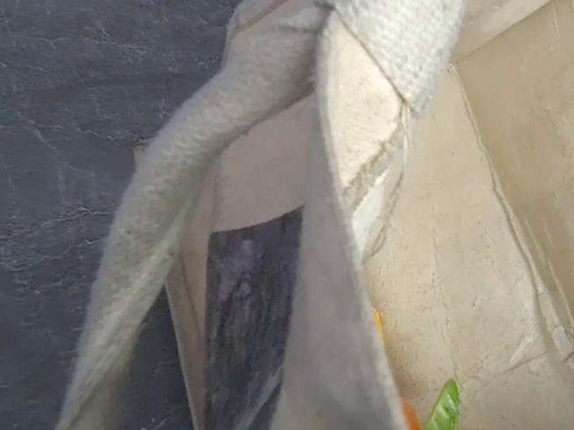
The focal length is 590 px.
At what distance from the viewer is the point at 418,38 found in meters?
0.111

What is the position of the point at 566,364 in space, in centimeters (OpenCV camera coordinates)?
(15.9, 8.0, 30.9)

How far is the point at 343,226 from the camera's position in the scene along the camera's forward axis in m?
0.092

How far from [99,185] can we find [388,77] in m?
0.299

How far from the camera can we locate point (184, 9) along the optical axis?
462mm

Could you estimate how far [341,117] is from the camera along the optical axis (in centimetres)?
10.5

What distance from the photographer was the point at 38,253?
353mm

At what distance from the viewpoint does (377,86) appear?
10.9cm

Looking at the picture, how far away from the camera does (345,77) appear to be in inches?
4.17

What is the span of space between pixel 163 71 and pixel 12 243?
0.476ft

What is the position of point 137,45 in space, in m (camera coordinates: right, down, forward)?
(-0.096, -0.109, 0.434)

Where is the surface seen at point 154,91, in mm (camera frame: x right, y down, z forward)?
(-83, -77, 421)

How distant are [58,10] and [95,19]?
22 mm

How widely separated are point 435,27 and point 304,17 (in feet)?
0.085

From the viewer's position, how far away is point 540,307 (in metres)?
0.321

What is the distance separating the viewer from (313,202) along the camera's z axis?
9.8cm
